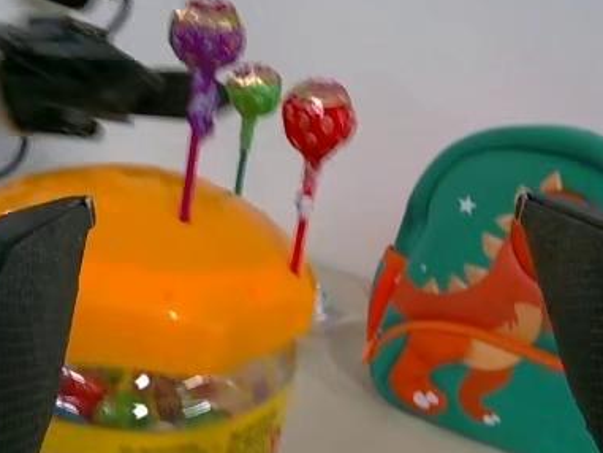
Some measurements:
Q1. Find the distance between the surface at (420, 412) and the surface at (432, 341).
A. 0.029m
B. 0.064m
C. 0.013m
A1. B.

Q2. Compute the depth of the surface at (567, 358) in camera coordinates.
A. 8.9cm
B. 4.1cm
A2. A.

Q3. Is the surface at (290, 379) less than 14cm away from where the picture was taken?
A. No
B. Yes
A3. A.

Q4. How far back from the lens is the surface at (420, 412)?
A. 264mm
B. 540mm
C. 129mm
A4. B.

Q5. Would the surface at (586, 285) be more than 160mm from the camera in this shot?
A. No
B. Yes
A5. A.

